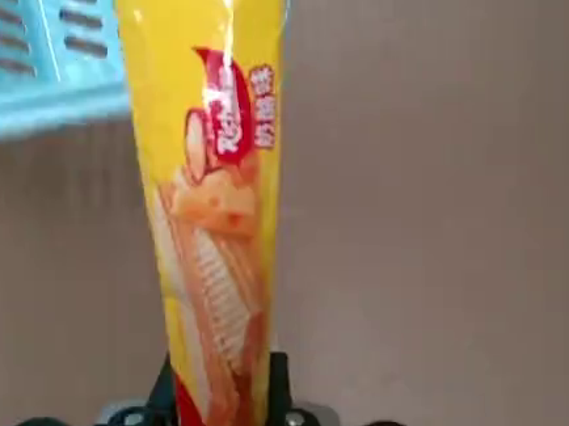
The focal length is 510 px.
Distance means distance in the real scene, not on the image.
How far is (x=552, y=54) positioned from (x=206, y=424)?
42.9 centimetres

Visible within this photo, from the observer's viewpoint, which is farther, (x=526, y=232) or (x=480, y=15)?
(x=526, y=232)

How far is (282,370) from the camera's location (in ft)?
0.45

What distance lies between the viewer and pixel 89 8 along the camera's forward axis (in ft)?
1.33

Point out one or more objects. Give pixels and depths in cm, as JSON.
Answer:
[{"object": "red oval logo", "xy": [228, 113], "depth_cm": 9.5}]

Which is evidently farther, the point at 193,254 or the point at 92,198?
the point at 92,198

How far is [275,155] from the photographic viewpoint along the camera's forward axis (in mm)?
105

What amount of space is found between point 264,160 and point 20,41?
14.29 inches

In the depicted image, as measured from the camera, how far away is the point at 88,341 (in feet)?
1.49

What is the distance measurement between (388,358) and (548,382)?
0.480 ft

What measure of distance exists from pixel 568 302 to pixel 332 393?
0.22 meters

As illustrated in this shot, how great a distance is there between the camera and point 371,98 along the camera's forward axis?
1.402 feet

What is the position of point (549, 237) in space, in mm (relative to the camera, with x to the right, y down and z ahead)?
(228, 22, 448)

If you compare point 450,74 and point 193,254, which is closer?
point 193,254

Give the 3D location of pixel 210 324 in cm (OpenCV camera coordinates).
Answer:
(-1.6, 2.4, 10.7)

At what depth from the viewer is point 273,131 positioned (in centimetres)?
10.1

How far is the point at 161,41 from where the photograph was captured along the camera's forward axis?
9.2cm

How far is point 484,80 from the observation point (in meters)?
0.43
